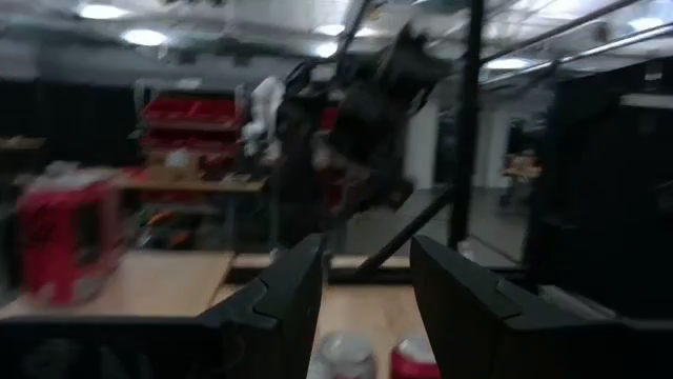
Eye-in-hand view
**What's the depth of the point at (259, 263) in this frame? Tell me briefly.**
819 mm.

**Which lies at a shorter distance from the camera: the point at (246, 321) or the point at (42, 63)? Tell me briefly.**
The closer one is the point at (246, 321).

**How much further away from here is the point at (199, 130) than the point at (47, 220)? Tell me briefly.**
Depth difference is 2990 mm.

**Between the point at (246, 321) and the point at (415, 350), how far is it? Tell me briefly.**
It comes to 333 mm.

**Which is closer to where the photo was taken from, the point at (116, 242) or the point at (415, 350)? Tell me briefly.**
The point at (415, 350) is in front.

